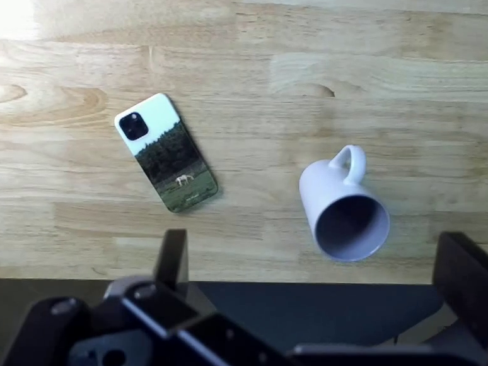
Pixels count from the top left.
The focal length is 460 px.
Input: If this photo were flipped top-to-bottom, on which side of centre would the handle at (352, 154) be: right or left?
Output: right
Input: If the image were flipped left-to-right, on which side of the smartphone at (156, 137) would the handle at (352, 154) be, left or right?
Output: left
Input: Would you need to add to the smartphone at (156, 137)'s x-coordinate to reach the centre's x?
Output: yes
